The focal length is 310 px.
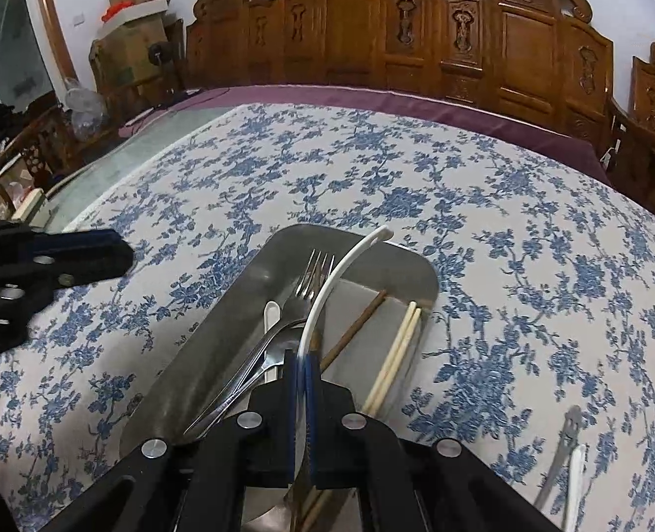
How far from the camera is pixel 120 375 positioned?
8.00 inches

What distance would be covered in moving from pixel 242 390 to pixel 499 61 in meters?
1.215

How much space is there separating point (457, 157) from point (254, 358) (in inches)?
14.99

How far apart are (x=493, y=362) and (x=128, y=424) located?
9.60 inches

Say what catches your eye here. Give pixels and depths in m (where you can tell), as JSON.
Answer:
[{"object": "blue flowered cloth", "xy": [500, 249], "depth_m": 0.270}, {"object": "steel tray", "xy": [213, 328], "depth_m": 0.183}, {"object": "long curved spatula", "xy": [342, 269]}, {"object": "fork", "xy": [302, 284], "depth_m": 0.251}]

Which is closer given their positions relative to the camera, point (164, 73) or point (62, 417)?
point (62, 417)

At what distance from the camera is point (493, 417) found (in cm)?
16.6

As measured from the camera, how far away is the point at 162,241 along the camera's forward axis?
320 mm

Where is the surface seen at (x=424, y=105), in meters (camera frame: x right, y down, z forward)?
(0.331, -0.536, 0.882)

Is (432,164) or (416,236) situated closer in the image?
(416,236)

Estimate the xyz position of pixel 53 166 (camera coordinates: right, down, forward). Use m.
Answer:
(-1.435, -0.575, 1.065)

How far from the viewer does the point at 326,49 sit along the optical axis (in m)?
1.070

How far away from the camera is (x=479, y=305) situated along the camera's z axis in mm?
229

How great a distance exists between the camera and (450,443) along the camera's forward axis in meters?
0.066

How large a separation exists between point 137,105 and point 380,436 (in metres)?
1.877

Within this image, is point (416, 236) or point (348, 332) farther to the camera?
point (416, 236)

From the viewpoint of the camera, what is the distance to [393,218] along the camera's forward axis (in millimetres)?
309

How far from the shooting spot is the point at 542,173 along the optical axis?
14.62 inches
